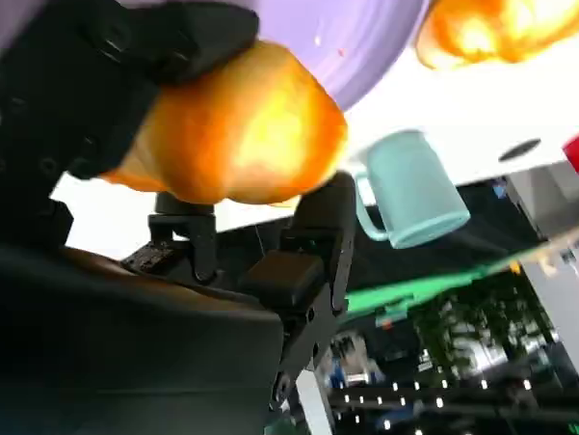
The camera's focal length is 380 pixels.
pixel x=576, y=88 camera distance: 15.3in
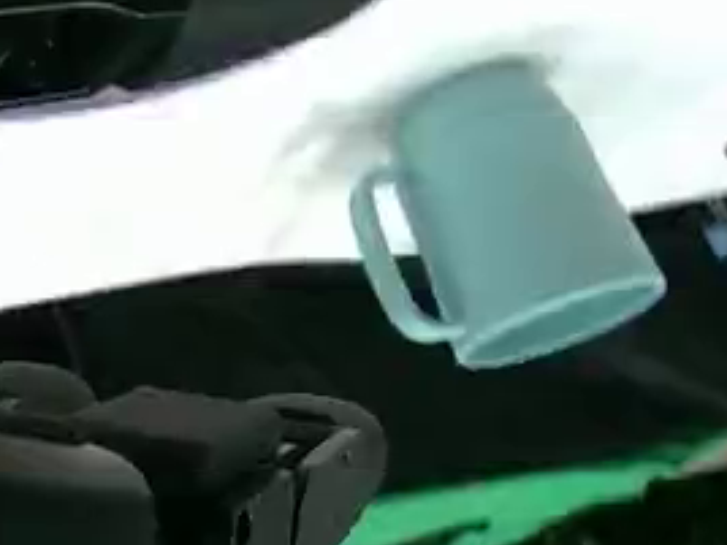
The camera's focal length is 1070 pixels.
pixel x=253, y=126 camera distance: 15.1in
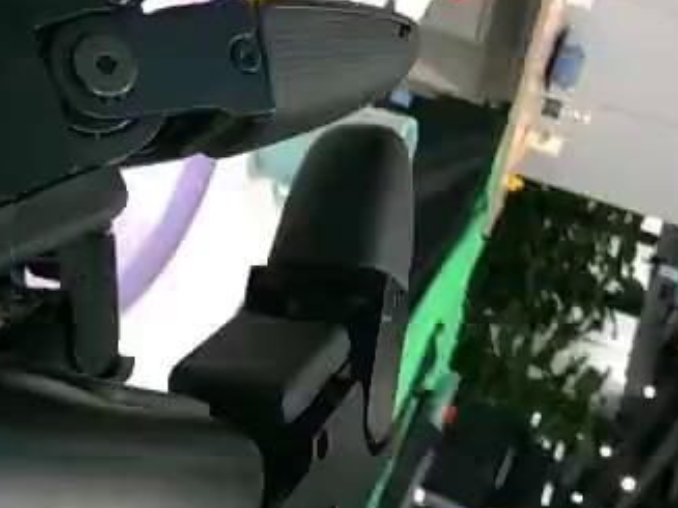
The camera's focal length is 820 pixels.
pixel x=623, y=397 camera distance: 186.5in
